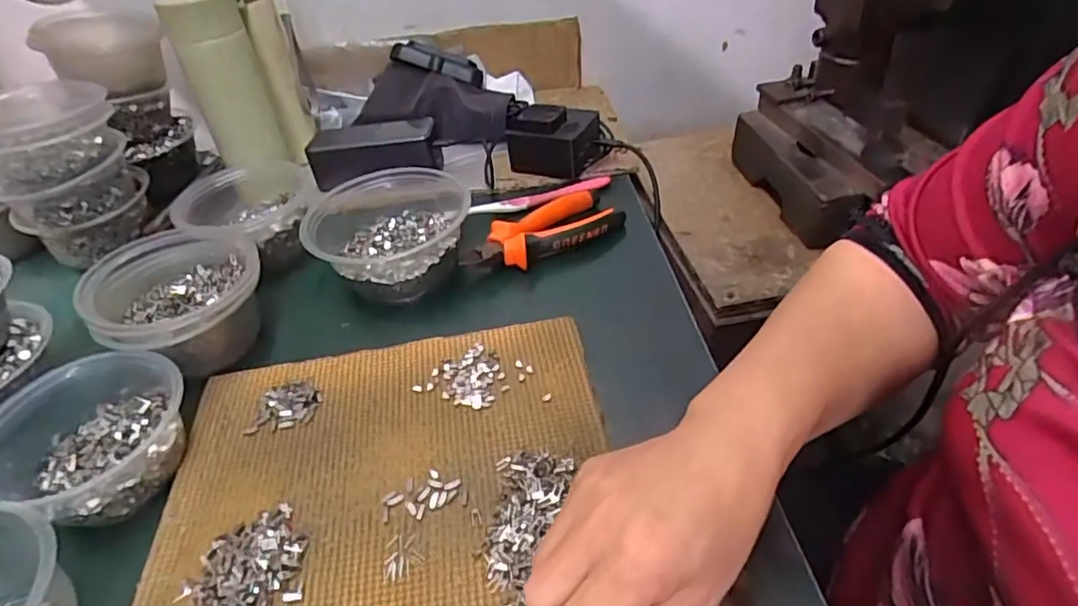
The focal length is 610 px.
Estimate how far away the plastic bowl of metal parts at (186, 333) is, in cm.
46.2
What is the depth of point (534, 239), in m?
0.53
